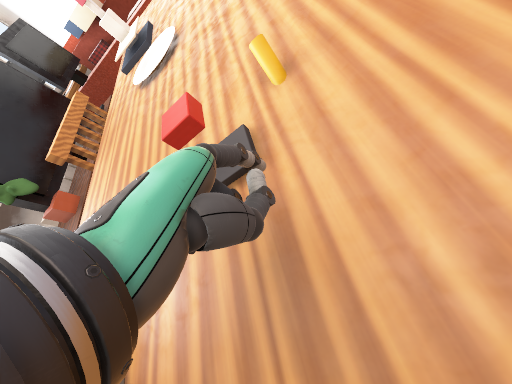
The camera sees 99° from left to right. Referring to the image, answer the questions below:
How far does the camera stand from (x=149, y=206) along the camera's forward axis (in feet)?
0.27

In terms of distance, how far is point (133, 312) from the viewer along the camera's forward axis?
2.57 inches

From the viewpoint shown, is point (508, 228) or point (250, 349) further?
point (250, 349)

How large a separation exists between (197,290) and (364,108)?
31.0 cm

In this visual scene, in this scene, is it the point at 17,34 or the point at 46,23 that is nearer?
the point at 17,34

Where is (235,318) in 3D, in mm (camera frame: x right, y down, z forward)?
(-23, 144, 247)

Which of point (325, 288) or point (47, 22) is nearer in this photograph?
point (325, 288)

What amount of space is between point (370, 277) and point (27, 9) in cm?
589.5

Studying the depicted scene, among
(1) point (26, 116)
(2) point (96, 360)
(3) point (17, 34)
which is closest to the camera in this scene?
(2) point (96, 360)

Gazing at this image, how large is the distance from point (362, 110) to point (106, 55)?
3057 millimetres

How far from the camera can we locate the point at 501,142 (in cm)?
16.8

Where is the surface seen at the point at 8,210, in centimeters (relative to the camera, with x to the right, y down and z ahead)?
(-283.4, 21.2, 248.9)

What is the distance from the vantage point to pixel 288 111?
12.50 inches

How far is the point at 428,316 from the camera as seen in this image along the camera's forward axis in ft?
0.52

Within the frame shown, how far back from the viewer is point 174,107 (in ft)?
0.89

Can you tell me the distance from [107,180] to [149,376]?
1.874 ft

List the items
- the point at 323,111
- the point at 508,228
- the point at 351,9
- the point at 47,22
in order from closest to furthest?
1. the point at 508,228
2. the point at 323,111
3. the point at 351,9
4. the point at 47,22

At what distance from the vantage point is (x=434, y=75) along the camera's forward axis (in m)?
0.22

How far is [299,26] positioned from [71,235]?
0.45 m

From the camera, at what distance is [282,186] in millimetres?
275

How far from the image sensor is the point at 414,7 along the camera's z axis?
0.26 m

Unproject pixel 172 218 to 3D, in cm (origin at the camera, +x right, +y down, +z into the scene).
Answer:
(-3.3, 1.0, 8.6)

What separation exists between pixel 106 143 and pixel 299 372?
0.95m
